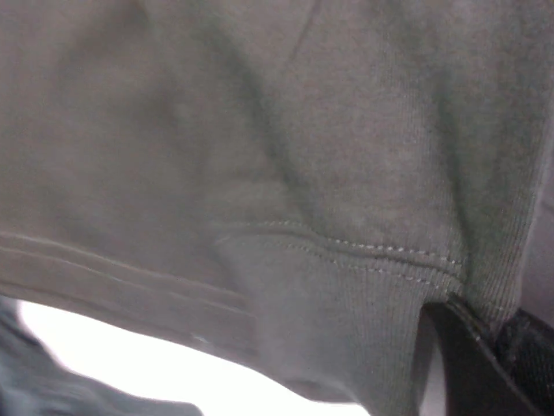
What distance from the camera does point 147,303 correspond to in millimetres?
198

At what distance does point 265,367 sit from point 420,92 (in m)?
0.11

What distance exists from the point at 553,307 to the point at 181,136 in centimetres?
13.0

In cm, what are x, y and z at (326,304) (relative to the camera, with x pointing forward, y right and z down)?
(17.0, 1.6, 3.1)

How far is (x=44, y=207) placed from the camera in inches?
7.80

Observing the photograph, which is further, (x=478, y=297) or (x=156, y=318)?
(x=156, y=318)

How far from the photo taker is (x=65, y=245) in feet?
0.66

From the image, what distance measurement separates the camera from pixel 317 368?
0.595ft

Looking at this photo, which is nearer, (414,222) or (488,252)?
(488,252)

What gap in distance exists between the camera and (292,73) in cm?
15.4

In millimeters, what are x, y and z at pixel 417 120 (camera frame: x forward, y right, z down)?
(148, 39, -25)

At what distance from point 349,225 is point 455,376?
0.07 metres

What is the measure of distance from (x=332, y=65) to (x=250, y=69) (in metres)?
0.03

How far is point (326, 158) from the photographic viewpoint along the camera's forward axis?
15.6cm

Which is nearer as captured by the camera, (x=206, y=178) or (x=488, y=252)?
(x=488, y=252)

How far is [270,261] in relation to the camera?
175mm

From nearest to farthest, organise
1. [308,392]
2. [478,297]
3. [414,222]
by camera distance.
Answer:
[478,297] < [414,222] < [308,392]

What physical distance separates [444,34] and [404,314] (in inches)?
3.08

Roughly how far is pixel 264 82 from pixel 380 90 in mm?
35

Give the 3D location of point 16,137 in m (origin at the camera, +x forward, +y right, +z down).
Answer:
(0.192, -0.096, -0.026)

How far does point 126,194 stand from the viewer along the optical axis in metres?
0.19

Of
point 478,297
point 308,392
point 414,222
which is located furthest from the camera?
point 308,392

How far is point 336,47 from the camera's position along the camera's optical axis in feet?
0.49
